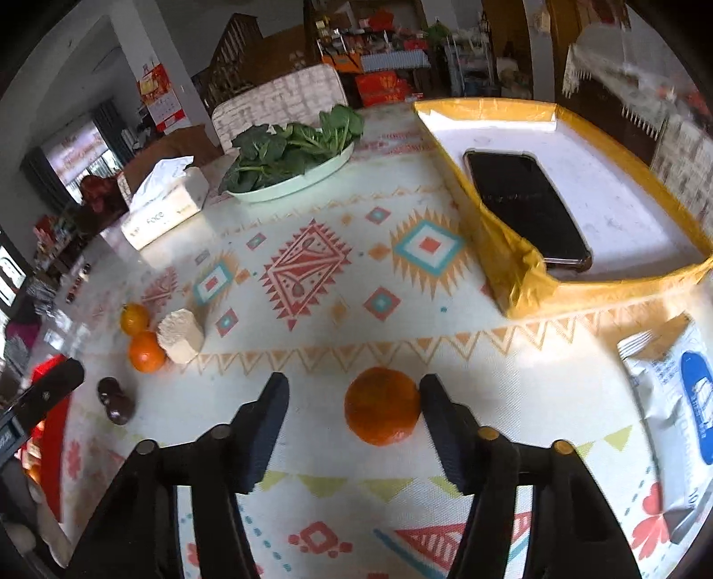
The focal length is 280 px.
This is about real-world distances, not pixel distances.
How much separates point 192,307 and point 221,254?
64 mm

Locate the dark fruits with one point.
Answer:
[116, 401]

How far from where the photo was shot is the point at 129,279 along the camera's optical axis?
30.1 centimetres

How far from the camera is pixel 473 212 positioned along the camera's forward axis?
0.471ft

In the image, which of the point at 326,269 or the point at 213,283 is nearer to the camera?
the point at 326,269

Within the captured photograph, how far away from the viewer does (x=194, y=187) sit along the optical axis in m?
0.33

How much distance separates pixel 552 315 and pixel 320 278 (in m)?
0.15

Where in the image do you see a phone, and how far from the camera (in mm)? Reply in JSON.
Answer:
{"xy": [526, 205], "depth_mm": 162}

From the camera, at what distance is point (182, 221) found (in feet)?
1.10

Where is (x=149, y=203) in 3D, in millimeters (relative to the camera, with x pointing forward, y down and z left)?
(304, -155, 301)

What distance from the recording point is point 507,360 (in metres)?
0.12

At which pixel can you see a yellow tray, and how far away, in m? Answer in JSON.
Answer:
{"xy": [526, 276], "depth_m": 0.102}

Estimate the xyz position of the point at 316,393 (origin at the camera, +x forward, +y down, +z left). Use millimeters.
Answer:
(141, 46, 19)

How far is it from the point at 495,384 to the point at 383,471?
0.07 m

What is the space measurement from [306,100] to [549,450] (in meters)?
0.88

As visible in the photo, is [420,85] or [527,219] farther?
[420,85]

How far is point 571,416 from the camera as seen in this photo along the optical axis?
9.4 cm

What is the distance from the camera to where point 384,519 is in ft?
0.31

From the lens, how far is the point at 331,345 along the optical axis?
15.6 centimetres

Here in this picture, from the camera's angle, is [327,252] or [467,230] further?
[327,252]

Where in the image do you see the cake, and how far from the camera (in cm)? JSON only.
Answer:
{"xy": [180, 334], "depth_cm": 16.5}
